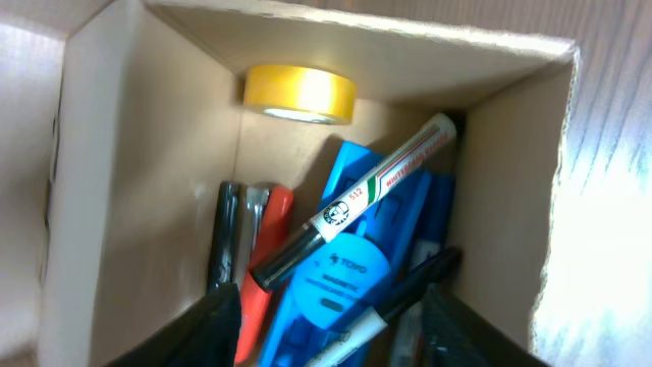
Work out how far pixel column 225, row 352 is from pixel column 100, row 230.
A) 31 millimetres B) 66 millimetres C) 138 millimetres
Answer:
B
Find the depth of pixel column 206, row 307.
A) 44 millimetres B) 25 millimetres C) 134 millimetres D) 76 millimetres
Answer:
D
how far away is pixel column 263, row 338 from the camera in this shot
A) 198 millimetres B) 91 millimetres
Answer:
A
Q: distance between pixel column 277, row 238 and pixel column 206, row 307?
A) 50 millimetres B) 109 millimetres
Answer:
B
